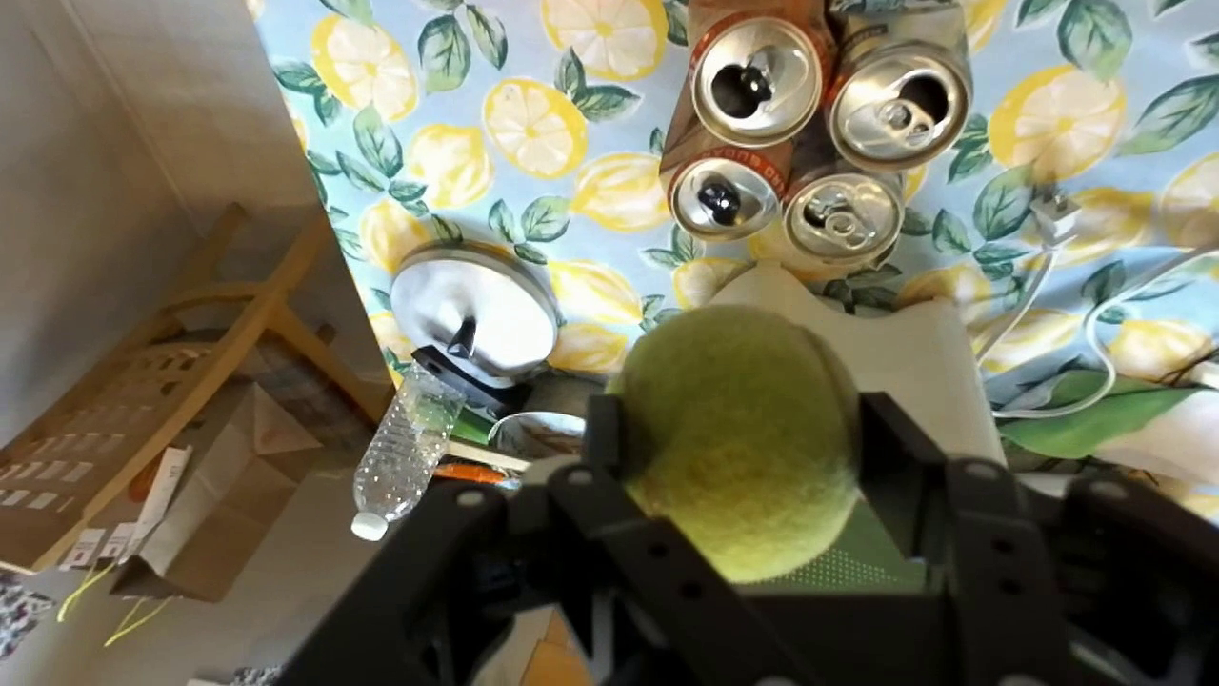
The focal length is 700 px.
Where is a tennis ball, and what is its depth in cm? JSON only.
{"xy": [734, 387], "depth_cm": 14.1}
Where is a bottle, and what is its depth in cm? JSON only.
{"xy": [404, 453], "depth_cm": 66.3}
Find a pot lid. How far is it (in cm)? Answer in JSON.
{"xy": [471, 306], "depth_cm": 62.9}
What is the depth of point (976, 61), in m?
0.40
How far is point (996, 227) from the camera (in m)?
0.48
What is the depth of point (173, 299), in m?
1.52
